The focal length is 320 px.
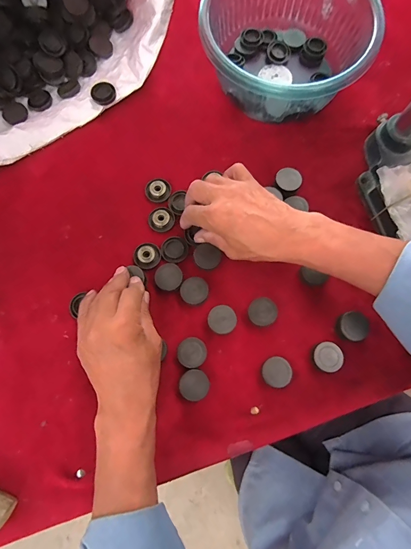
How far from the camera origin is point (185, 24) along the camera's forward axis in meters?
0.472

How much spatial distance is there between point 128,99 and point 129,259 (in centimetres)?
23.3

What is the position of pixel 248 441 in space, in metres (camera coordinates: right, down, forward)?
(0.047, 0.182, 0.350)

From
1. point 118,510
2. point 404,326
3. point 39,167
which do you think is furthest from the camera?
point 39,167

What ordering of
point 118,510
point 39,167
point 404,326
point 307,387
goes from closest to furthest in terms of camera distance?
point 118,510 < point 404,326 < point 307,387 < point 39,167

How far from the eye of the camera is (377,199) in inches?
15.49

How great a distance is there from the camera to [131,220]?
1.339ft

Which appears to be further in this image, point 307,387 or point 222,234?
point 307,387

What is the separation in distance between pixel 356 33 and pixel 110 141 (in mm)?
355

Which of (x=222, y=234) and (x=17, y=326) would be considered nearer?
(x=222, y=234)

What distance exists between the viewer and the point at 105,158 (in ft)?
1.406

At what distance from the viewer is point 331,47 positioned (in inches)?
17.86

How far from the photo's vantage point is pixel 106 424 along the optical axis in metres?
0.295

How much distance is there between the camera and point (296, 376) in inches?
14.20

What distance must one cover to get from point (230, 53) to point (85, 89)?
215 millimetres

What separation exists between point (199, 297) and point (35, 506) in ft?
0.913

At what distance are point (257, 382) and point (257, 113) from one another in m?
0.346

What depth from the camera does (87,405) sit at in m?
0.362

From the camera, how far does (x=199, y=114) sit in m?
0.445

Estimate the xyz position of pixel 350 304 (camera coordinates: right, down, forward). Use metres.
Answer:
(0.169, 0.035, 0.373)

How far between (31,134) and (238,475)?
577 millimetres

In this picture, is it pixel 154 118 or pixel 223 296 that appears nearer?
pixel 223 296

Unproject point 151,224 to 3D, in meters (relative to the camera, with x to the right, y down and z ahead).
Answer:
(-0.068, -0.063, 0.401)
